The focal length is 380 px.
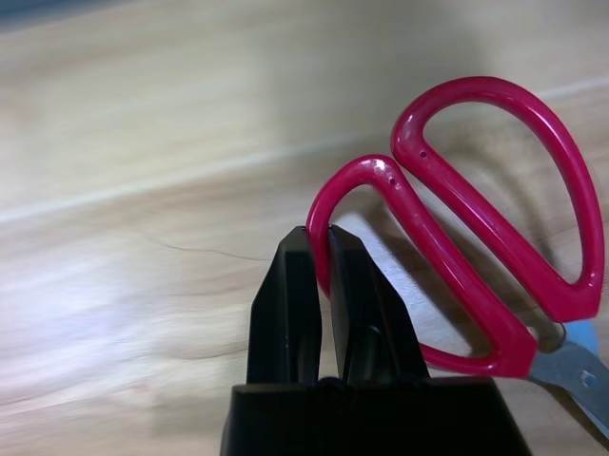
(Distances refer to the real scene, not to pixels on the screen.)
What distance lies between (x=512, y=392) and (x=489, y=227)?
0.058m

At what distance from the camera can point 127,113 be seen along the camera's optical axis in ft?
0.602

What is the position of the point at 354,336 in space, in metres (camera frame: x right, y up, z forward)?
(0.011, -0.024, 0.086)

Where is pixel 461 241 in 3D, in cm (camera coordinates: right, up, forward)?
(6.0, -0.4, 14.3)

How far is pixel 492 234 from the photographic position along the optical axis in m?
0.117

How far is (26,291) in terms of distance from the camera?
0.169 metres

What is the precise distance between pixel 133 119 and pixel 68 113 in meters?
0.037

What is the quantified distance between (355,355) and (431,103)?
0.278ft

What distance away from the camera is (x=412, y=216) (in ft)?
0.391

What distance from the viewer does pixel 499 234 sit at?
117 millimetres

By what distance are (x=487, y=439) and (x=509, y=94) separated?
4.26 inches

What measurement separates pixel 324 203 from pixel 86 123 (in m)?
0.138

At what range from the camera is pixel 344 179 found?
12.5 centimetres

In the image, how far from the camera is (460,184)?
119 millimetres

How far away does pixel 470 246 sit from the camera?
142 millimetres

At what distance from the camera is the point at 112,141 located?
18.2cm

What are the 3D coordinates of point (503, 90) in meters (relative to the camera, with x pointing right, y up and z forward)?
(0.066, 0.046, 0.123)
